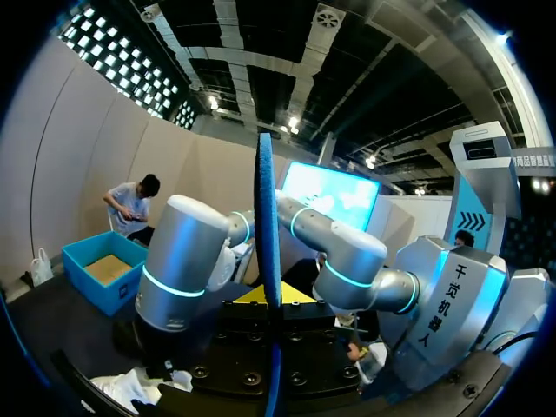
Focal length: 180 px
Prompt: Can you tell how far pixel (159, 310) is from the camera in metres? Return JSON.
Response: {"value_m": 0.176}

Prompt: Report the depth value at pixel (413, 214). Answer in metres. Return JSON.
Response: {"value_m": 2.487}

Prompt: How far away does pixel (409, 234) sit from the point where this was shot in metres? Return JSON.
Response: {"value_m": 2.406}

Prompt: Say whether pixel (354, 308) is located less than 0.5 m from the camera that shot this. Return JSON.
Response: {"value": true}

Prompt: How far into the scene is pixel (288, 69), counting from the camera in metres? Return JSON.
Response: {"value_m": 3.507}

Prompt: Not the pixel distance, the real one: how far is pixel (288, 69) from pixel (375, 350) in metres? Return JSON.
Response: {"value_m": 5.296}

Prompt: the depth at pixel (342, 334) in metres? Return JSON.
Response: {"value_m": 0.939}

